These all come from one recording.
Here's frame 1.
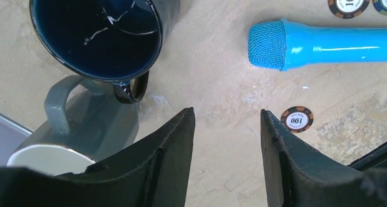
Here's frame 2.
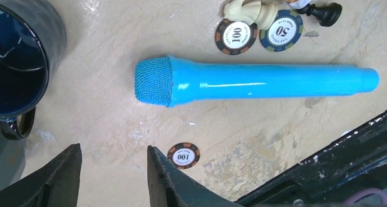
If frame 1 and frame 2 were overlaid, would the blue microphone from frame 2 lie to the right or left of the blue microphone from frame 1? left
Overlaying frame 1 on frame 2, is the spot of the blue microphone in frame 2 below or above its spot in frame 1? below
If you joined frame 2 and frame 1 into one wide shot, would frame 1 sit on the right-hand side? no
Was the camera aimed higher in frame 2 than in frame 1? yes
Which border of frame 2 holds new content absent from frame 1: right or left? right
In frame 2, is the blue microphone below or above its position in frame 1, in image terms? below
